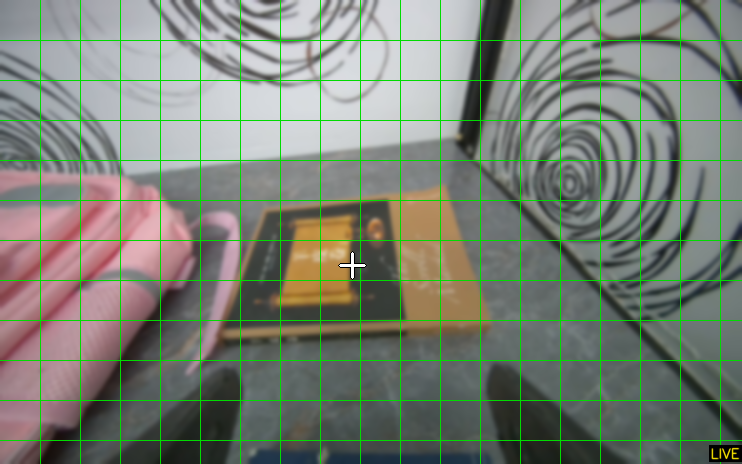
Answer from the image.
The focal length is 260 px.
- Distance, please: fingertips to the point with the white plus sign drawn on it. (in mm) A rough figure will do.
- Roughly 147 millimeters.
